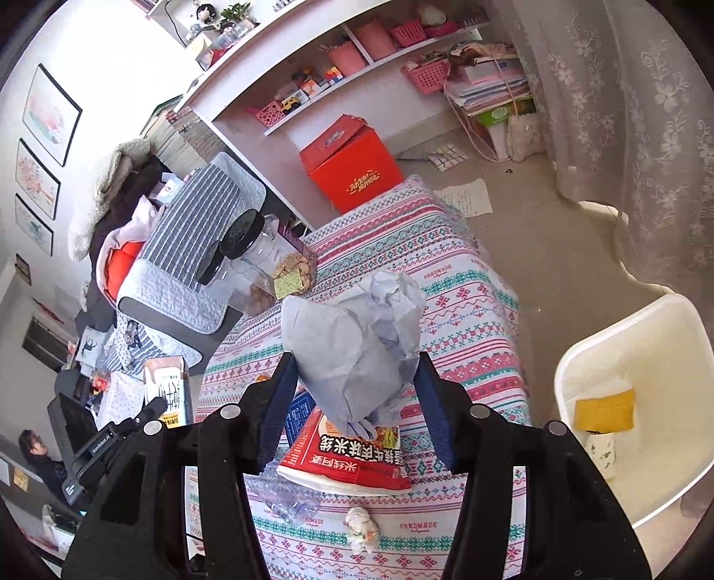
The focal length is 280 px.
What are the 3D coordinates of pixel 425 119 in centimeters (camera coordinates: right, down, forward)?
(29.7, -75.9, 101.6)

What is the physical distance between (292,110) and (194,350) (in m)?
0.933

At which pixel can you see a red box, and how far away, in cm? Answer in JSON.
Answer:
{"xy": [353, 165], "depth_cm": 81.9}

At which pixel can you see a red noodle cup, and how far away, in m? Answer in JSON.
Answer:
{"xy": [353, 460], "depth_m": 0.202}

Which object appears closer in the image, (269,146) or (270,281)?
(270,281)

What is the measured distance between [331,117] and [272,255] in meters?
0.891

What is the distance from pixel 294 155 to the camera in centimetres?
105.1

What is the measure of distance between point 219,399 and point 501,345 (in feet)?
1.710

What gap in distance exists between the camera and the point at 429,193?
48.9cm

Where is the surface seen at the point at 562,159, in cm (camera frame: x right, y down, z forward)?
(49.9, -32.3, 47.5)

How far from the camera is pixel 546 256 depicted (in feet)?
1.778

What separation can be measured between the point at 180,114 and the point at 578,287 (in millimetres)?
1404

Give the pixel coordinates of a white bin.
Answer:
(647, 402)

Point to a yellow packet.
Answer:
(605, 408)

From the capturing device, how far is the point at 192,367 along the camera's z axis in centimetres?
93.3

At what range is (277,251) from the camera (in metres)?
0.439

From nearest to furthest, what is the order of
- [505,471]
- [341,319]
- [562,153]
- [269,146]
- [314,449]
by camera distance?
[505,471], [341,319], [314,449], [562,153], [269,146]

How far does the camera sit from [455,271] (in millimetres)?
352

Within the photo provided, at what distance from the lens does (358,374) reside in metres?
0.101

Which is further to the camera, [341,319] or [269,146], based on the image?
[269,146]

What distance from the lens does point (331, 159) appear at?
2.580ft
